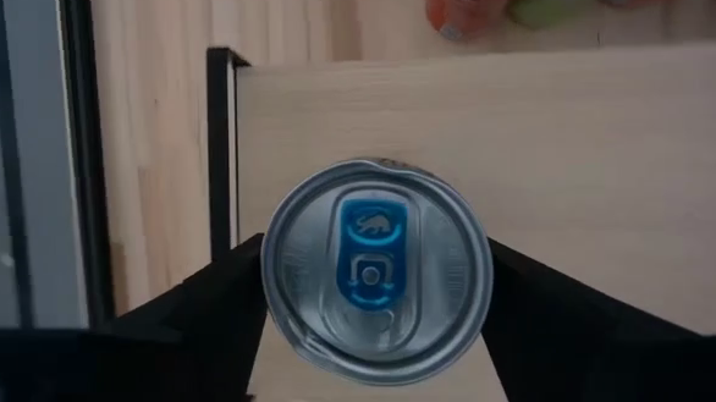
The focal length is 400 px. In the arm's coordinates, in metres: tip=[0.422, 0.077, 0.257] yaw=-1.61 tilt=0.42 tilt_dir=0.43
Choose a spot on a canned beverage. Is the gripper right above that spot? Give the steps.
Canned beverage: pixel (378, 275)
Where the gripper would land: (370, 254)
Gap right in the picture ≈ 0.005 m
Gap up in the picture ≈ -0.001 m
Picture right, in the arm's axes = (cos(yaw), sin(yaw)) = (cos(-1.61), sin(-1.61)) = (-0.039, -0.999)
Picture up, in the arm's axes = (-sin(yaw), cos(yaw)) = (0.999, -0.039)
Move = gap right · picture right + gap up · picture up = 0.005 · (-0.039, -0.999) + (-0.001) · (0.999, -0.039) = (-0.001, -0.005) m
Goal = tip + move = (0.422, 0.077) + (-0.001, -0.005) = (0.421, 0.072) m
Length of the move = √((-0.001)² + (-0.005)²) = 0.005 m
Lined up (within 0.02 m)? 0.005 < 0.02, so yes
